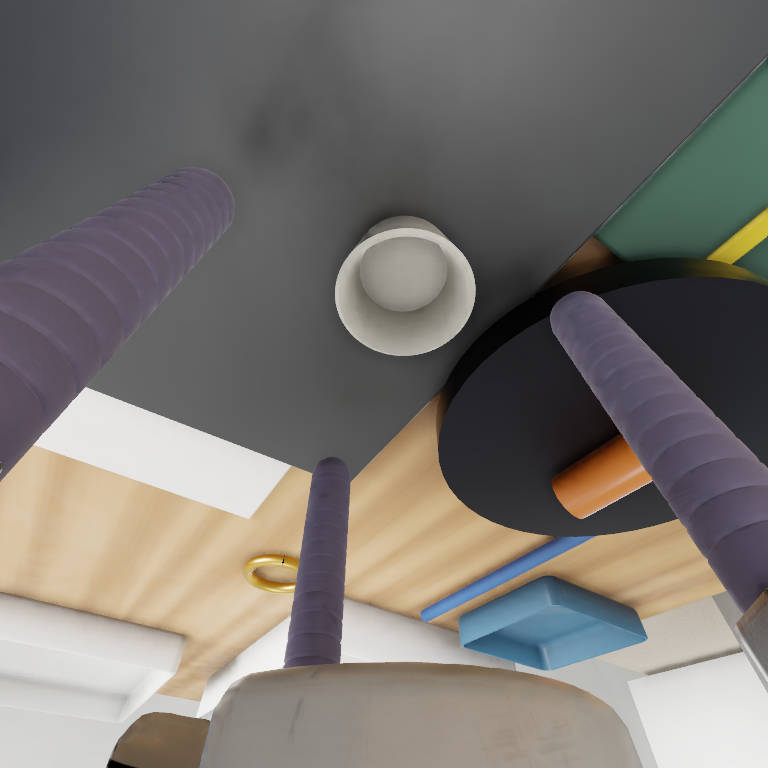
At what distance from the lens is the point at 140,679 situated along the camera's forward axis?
0.60m

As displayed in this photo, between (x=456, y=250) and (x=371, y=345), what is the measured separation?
46 mm

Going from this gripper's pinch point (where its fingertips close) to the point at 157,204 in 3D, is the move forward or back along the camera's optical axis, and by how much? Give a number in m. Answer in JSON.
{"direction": "back", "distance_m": 0.066}

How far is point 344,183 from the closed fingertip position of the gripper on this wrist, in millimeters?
58

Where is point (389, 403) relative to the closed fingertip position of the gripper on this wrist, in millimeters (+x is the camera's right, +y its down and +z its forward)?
(6, 25, 68)

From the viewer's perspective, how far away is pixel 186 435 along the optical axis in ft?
0.82

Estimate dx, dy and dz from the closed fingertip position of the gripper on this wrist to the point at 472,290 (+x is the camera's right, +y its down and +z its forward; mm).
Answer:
(33, -17, -8)

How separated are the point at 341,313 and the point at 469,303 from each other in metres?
0.04

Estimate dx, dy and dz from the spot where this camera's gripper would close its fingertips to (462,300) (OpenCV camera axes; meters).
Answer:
(0.031, -0.015, 0.000)

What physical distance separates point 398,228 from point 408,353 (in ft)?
0.15

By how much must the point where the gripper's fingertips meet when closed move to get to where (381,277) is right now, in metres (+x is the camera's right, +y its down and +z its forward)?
(0.002, -0.027, 0.013)

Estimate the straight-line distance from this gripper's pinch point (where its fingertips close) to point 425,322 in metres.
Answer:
0.03

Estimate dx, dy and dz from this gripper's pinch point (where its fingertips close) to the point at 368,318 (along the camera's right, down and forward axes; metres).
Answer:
(-0.003, -0.011, 0.013)

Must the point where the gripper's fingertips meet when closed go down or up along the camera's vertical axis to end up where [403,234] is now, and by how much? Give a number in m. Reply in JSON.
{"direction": "up", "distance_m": 0.031}

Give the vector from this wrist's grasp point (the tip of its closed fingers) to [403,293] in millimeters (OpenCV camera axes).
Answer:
(11, -22, 17)

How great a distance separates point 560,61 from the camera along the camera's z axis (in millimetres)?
118

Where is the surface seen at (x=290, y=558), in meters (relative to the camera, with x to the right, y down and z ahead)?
(-0.082, 0.153, 0.347)

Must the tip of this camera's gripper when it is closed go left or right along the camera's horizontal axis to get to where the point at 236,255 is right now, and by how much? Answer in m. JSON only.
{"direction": "left", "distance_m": 0.056}

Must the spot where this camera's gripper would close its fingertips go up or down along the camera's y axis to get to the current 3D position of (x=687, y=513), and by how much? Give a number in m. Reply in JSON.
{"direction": "down", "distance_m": 0.038}

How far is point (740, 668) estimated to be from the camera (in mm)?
1065
